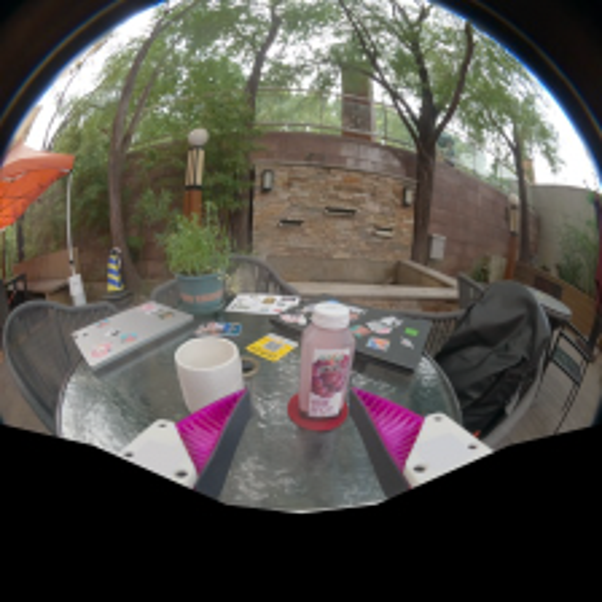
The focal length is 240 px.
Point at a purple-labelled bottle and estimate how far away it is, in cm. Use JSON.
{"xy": [323, 385], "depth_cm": 27.3}
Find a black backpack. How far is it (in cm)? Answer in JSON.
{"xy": [493, 353], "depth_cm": 40.4}
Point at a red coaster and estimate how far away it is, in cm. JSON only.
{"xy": [296, 415], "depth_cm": 30.7}
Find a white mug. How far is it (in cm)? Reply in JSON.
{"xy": [210, 369], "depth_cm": 25.2}
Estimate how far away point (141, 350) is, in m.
0.405
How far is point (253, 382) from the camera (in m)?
0.372
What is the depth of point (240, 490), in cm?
18.2
